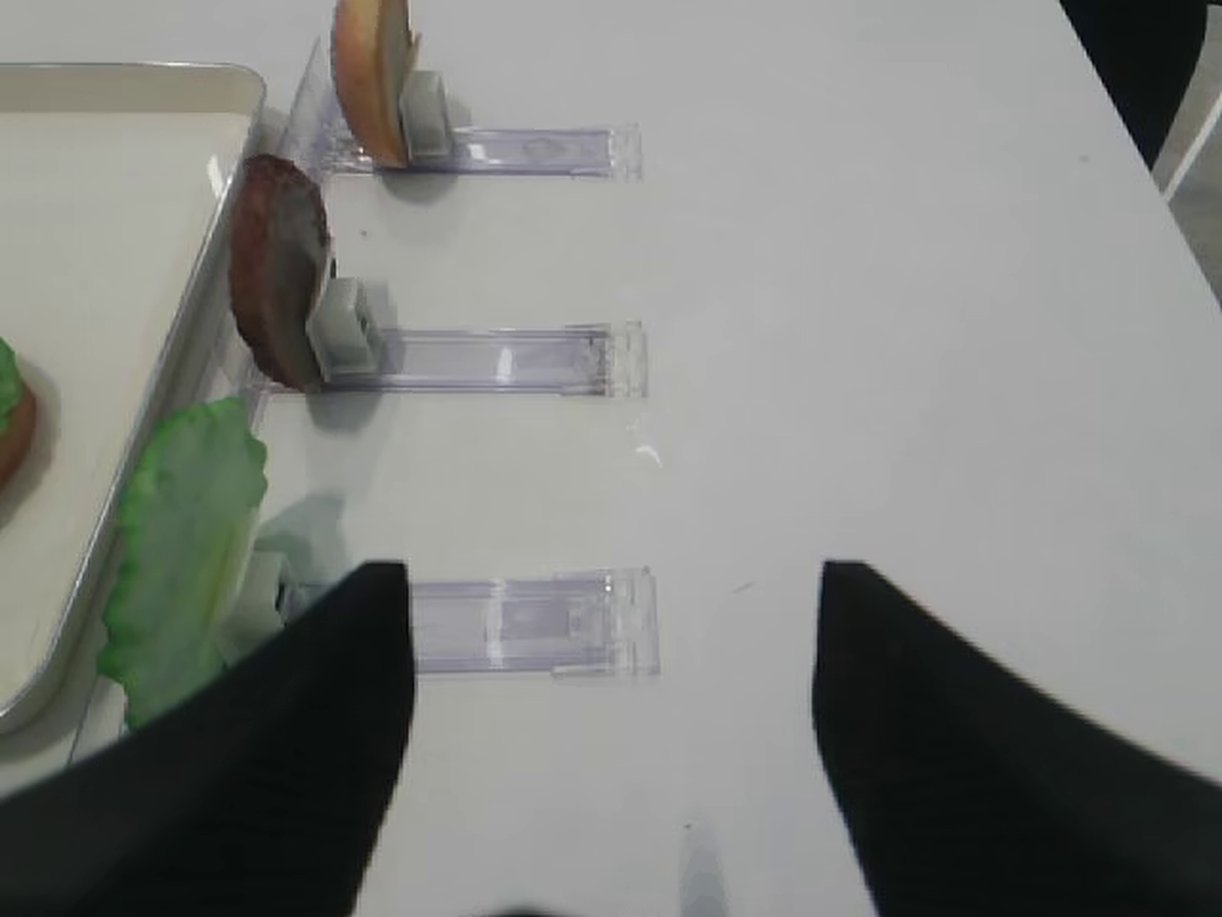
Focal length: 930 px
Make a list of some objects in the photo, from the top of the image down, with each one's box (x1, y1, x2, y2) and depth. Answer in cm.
toy bread bun: [332, 0, 416, 168], 42.2 cm
clear plastic rail: [279, 42, 642, 183], 50.6 cm
beige tray: [0, 65, 263, 732], 48.6 cm
white plastic block: [399, 71, 453, 162], 46.6 cm
brown toy meat patty: [229, 155, 328, 392], 34.3 cm
white plastic block: [306, 277, 382, 382], 38.7 cm
clear plastic rail: [323, 323, 647, 397], 41.7 cm
toy bread bun: [0, 338, 38, 491], 37.2 cm
green toy lettuce: [0, 338, 23, 434], 37.7 cm
green toy lettuce: [97, 399, 267, 728], 27.4 cm
white plastic block: [216, 552, 294, 665], 30.5 cm
clear plastic rail: [281, 569, 661, 676], 34.2 cm

